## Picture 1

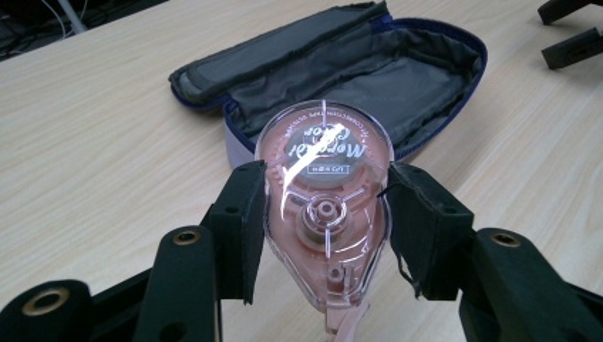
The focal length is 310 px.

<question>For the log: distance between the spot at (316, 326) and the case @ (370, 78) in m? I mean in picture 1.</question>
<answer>0.217 m</answer>
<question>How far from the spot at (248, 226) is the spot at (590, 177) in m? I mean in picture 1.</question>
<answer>0.267 m</answer>
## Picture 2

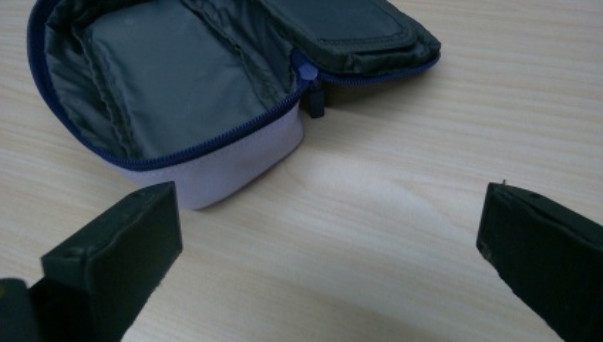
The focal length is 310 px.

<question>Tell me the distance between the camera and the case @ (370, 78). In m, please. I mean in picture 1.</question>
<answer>0.289 m</answer>
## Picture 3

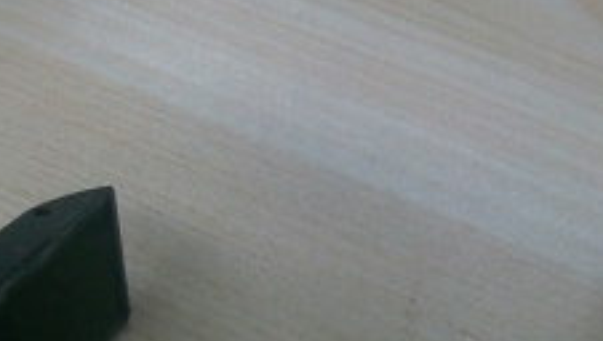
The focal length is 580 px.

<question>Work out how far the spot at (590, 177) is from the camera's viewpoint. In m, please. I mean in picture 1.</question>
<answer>0.221 m</answer>
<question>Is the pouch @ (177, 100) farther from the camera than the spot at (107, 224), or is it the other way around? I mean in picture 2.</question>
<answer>The pouch @ (177, 100)</answer>
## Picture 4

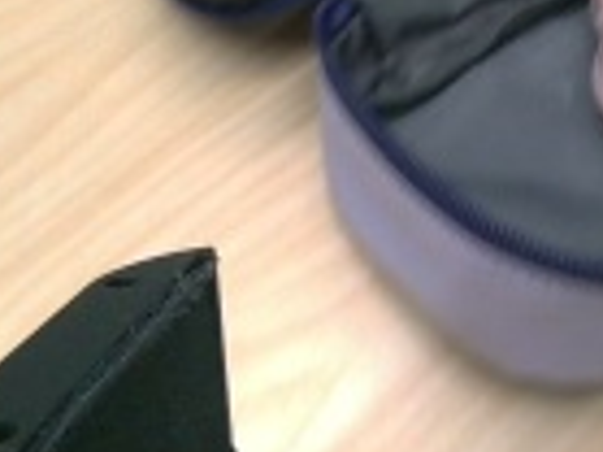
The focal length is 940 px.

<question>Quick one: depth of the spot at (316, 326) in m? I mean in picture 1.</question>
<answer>0.167 m</answer>
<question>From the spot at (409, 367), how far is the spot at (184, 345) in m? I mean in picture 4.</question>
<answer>0.120 m</answer>
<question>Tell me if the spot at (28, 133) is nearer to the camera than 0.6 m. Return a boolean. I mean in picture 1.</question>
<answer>True</answer>
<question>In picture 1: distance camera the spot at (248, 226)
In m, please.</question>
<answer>0.073 m</answer>
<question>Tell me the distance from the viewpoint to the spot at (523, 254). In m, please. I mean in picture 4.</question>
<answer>0.163 m</answer>
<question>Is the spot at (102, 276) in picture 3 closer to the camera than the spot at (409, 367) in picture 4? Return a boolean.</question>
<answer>True</answer>
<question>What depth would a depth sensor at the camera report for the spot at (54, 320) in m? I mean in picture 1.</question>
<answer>0.050 m</answer>
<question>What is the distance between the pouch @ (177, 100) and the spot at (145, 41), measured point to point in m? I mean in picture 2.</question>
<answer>0.070 m</answer>
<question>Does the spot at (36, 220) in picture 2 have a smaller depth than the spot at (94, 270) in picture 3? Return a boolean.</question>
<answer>False</answer>
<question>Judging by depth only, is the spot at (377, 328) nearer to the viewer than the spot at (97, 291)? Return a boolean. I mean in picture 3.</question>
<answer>False</answer>
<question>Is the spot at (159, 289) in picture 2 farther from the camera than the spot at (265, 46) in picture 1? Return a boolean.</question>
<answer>False</answer>
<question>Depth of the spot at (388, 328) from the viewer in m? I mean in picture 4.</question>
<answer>0.211 m</answer>
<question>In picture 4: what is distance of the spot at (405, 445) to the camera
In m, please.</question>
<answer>0.195 m</answer>
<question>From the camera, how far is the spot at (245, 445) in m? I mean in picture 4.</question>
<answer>0.204 m</answer>
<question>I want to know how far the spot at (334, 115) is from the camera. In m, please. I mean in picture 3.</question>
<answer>0.114 m</answer>
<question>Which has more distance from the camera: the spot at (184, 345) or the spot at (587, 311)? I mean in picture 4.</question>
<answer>The spot at (587, 311)</answer>
